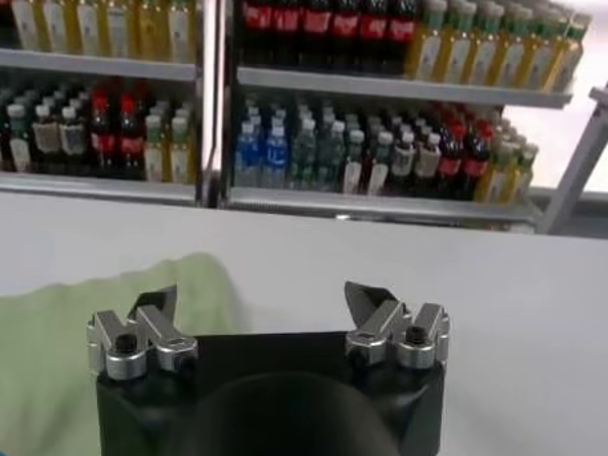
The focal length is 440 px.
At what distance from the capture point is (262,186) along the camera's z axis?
1.198 m

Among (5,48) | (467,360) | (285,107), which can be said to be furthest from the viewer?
(285,107)

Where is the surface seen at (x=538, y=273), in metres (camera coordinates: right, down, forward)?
(0.183, 0.035, 0.356)

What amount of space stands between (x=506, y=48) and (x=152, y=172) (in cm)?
93.4

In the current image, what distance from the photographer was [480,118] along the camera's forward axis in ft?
3.967

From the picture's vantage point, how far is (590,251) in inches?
15.28

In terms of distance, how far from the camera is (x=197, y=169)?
1059 millimetres

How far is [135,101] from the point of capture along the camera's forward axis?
110.5 centimetres

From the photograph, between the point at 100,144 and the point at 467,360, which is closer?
the point at 467,360

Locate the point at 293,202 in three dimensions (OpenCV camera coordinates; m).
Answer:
(-0.030, -0.066, 1.132)

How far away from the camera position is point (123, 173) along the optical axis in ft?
3.803

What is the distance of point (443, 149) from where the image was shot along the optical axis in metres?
1.170

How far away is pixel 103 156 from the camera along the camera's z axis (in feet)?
3.676

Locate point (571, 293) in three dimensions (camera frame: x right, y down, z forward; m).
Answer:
(0.200, 0.049, 0.341)

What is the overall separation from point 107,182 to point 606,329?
1087mm

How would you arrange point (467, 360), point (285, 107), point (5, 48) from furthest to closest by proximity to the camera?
point (285, 107) > point (5, 48) > point (467, 360)

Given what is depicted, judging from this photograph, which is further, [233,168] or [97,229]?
[233,168]

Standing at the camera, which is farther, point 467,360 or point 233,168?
point 233,168

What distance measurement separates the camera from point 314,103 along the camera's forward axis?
1.290m

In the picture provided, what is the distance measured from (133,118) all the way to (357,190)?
0.623 meters

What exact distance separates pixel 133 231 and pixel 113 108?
0.931 m

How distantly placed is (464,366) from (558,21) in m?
1.077

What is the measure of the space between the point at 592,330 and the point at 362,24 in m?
0.908
